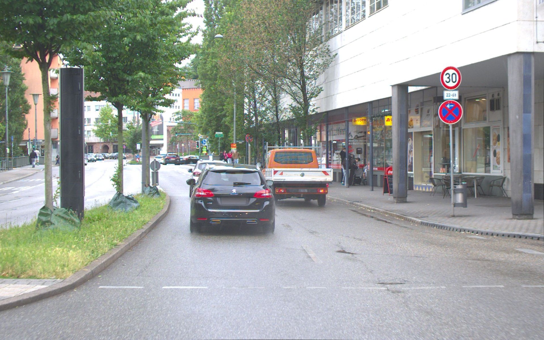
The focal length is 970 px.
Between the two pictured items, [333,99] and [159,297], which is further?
[333,99]

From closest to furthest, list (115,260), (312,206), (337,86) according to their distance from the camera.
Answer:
(115,260)
(312,206)
(337,86)

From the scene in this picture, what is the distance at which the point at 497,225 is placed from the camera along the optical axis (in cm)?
2196

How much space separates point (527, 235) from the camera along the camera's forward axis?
64.5 feet

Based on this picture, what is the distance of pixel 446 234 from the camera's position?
21.2 m

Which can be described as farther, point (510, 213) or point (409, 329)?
point (510, 213)

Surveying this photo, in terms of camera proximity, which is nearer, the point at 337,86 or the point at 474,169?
the point at 474,169

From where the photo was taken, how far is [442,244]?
61.7ft

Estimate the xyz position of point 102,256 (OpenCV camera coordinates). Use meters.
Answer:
(-2.45, 1.31, 14.21)

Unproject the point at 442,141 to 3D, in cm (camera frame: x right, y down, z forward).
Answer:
(669, -98, 3775)

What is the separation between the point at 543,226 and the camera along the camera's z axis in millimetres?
21243

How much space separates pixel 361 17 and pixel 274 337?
3612 cm

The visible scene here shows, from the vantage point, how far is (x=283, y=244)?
61.0 feet

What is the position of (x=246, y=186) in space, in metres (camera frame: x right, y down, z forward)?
(-0.47, 0.40, 19.18)

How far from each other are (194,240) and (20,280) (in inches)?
283

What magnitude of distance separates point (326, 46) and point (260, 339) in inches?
1674

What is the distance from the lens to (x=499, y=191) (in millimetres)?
34012

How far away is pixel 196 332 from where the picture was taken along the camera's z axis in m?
8.64

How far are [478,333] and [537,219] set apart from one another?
560 inches

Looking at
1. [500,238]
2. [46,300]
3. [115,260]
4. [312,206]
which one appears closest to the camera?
[46,300]

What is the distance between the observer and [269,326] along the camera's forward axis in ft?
29.9

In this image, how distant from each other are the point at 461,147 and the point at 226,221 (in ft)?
80.1

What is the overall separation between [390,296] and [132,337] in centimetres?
383
